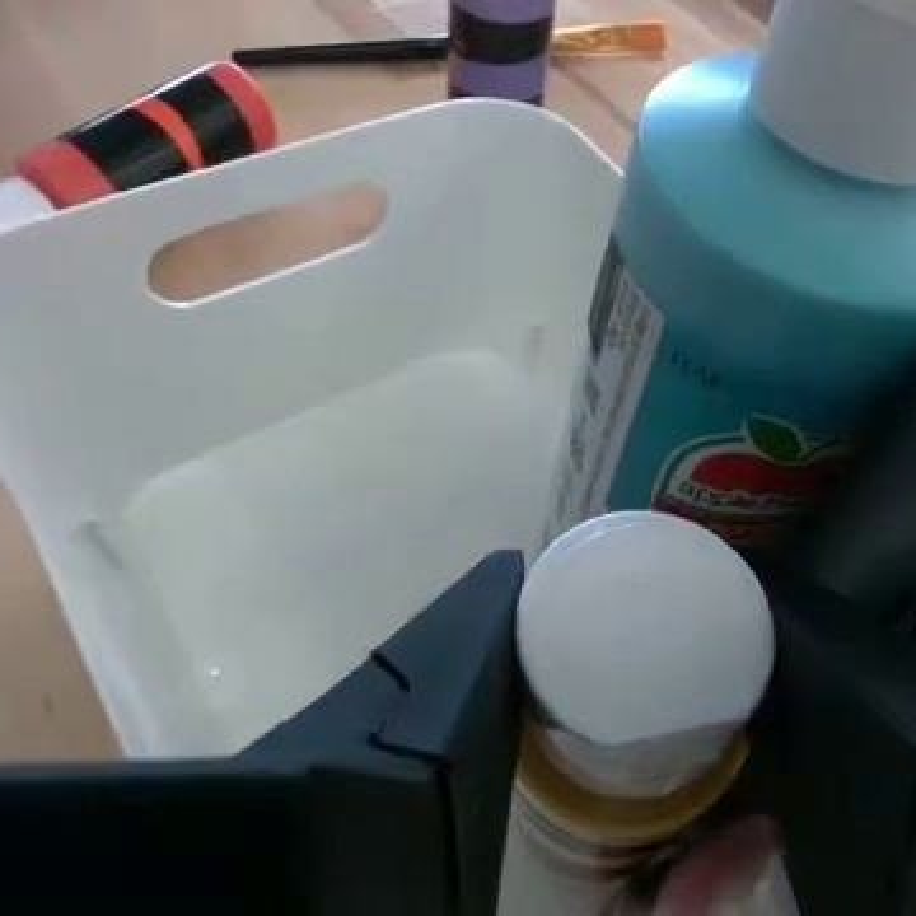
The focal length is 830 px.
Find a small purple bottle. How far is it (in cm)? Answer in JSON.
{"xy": [494, 75], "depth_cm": 26.5}
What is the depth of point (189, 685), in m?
0.187
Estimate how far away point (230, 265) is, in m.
0.265
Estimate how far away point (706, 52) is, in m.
0.374
